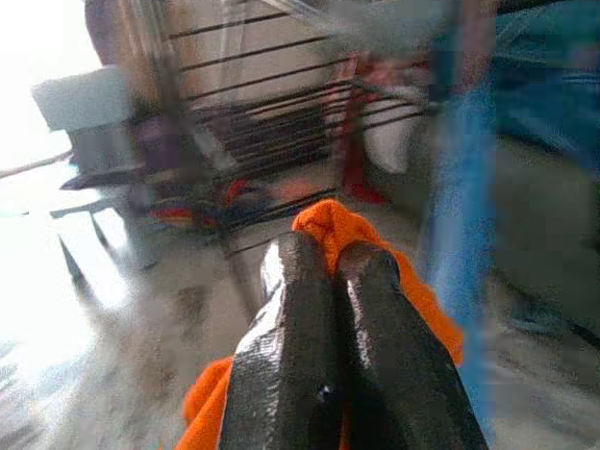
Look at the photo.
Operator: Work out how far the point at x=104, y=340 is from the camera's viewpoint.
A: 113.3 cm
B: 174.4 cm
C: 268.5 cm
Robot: A
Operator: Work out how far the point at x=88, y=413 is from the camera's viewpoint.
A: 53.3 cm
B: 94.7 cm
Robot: B
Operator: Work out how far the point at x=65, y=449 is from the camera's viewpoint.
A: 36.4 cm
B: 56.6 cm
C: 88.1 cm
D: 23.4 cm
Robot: C
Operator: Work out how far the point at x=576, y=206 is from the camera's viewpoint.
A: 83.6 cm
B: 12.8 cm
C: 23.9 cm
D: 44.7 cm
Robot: A
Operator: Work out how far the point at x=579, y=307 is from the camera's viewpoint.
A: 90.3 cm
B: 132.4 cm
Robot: A
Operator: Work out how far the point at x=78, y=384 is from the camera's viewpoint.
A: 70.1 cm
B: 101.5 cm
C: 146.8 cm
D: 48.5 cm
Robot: B
